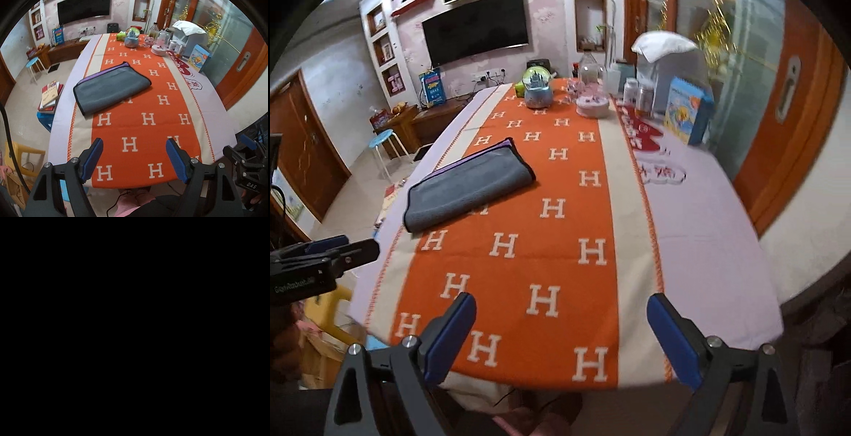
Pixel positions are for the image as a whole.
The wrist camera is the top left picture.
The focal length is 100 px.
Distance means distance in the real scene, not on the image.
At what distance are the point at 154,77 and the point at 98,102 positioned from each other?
287mm

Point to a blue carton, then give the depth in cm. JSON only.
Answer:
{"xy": [200, 57], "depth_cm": 50.8}

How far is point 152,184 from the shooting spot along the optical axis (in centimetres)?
24.8

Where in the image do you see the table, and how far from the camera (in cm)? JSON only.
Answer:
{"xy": [209, 107], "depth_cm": 42.6}

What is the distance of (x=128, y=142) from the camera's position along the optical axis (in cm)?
30.5

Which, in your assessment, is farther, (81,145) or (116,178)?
(81,145)

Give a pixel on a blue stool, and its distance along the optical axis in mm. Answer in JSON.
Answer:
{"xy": [45, 118], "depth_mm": 580}

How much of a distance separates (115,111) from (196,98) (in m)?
0.387

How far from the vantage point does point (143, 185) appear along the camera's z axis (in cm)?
24.5

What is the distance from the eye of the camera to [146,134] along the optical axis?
0.324 metres

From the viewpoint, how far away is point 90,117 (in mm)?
331

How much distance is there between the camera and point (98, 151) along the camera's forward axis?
96 mm

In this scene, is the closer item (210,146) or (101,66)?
(210,146)

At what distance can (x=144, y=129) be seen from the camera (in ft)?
1.086

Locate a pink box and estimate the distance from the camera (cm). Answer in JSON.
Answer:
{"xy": [159, 49], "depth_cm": 56.5}

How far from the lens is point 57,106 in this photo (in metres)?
0.338

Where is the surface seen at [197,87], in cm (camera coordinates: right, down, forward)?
(36.3, -14.5, 48.7)

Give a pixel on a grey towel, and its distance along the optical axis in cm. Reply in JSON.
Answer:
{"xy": [110, 88], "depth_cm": 38.7}

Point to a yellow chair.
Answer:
[20,153]

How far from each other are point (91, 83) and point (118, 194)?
0.975 meters

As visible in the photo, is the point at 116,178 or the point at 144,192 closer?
the point at 116,178

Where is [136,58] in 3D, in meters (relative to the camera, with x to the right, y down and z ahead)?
(0.019, -0.318, 0.542)

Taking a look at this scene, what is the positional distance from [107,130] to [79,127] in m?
0.097
